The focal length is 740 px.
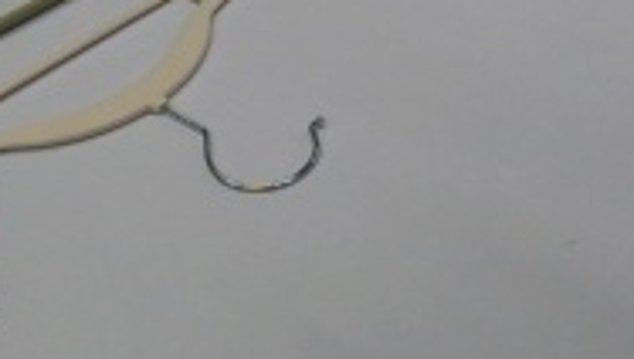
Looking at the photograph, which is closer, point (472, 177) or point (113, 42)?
point (472, 177)

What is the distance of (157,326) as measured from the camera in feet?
0.809

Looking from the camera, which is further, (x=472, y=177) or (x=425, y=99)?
(x=425, y=99)

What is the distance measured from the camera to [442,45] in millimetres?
351

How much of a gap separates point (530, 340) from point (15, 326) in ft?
0.557

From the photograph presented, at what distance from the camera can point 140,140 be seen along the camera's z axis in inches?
12.27

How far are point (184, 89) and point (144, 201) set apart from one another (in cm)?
7.0

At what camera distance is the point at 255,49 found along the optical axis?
0.356 m

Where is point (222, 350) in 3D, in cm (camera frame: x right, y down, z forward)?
(-3.1, 5.5, 24.0)

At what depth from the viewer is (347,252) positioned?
0.874 ft

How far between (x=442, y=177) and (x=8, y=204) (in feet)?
0.565

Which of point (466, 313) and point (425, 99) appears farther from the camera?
point (425, 99)

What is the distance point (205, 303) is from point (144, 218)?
48 millimetres

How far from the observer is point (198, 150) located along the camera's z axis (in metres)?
0.306

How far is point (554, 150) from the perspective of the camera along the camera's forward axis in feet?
0.978

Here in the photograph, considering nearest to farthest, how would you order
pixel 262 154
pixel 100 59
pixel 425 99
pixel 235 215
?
pixel 235 215
pixel 262 154
pixel 425 99
pixel 100 59

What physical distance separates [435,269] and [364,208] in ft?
0.120

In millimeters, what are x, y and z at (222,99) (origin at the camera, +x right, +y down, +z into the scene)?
(-43, -36, 329)

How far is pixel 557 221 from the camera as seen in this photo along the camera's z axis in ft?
0.896

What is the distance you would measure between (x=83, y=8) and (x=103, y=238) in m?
0.171

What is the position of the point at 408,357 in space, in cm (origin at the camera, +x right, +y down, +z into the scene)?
(2.8, 5.5, 23.6)

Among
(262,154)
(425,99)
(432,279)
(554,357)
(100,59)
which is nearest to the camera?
(554,357)

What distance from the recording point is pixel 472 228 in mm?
272
